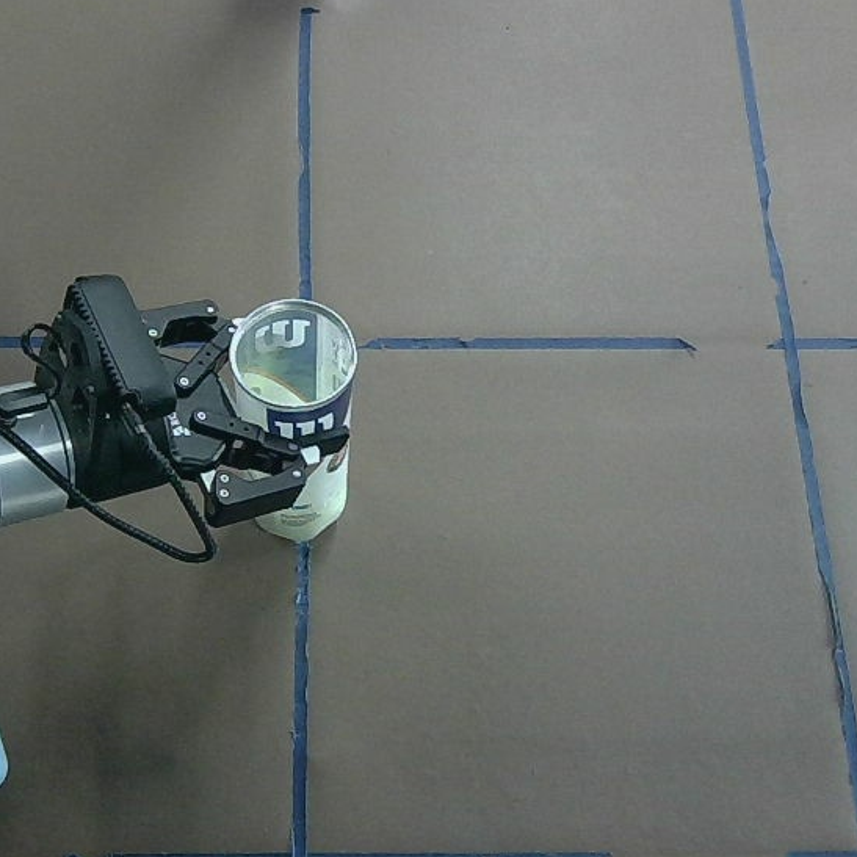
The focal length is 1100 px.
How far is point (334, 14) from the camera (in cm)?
101.8
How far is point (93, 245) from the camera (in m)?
0.93
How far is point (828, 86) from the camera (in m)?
0.99
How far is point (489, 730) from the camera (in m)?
0.79
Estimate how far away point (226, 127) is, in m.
0.97
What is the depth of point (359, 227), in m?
0.94
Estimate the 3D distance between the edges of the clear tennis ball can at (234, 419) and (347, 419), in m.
0.07
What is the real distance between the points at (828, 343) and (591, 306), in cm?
19.5
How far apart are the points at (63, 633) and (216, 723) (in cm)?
13.3
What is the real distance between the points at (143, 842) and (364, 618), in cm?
22.2
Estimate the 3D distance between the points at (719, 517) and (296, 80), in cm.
53.0
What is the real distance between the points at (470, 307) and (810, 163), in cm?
34.1
